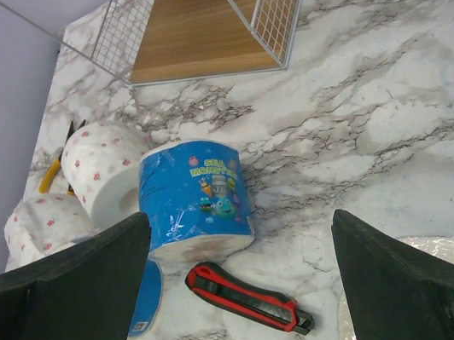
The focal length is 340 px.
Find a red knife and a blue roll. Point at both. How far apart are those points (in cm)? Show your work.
Red knife: at (269, 308), depth ≈ 32.9 cm
Blue roll: at (193, 194), depth ≈ 30.7 cm
Difference in the image plane ≈ 13.3 cm
Depth difference = 32.9 - 30.7 = 2.2 cm
Distance = √(difference in the image plane² + depth difference²) = √(13.3² + 2.2²) = 13.5 cm
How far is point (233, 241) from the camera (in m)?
0.327
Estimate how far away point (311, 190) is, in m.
0.354
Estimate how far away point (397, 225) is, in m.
0.301
